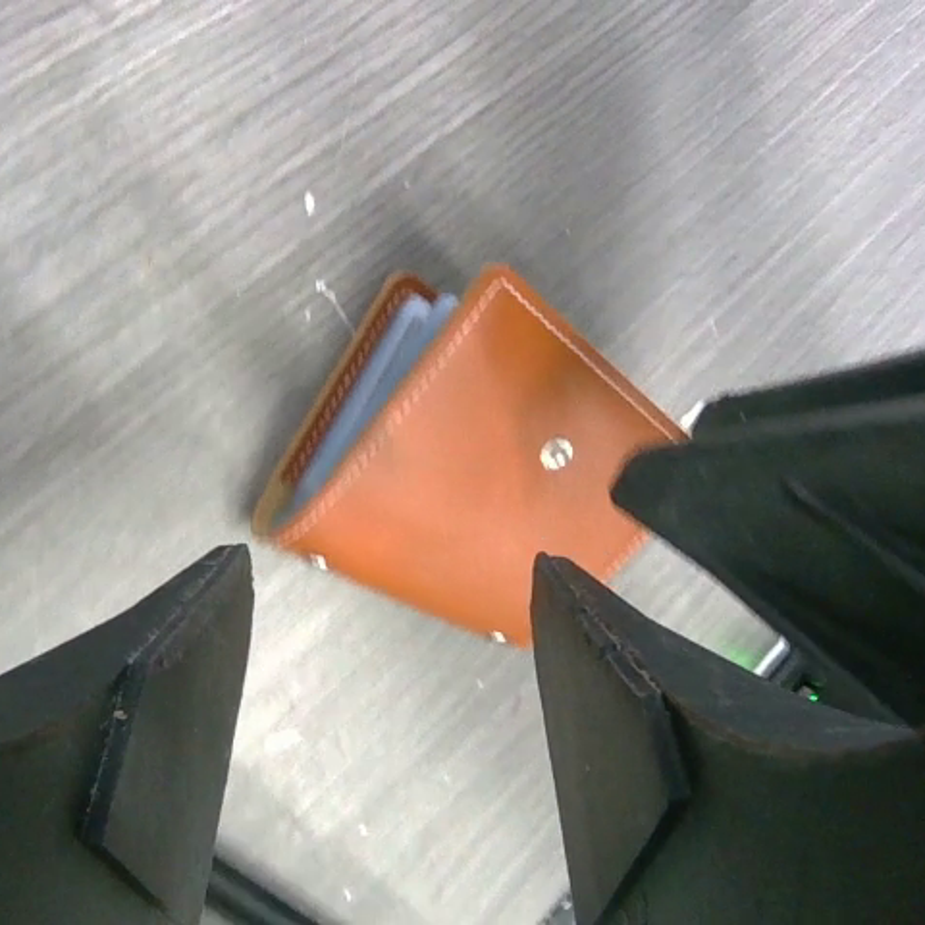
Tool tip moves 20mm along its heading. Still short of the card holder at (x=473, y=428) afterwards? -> Yep.
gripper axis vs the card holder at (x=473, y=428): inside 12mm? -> Nope.
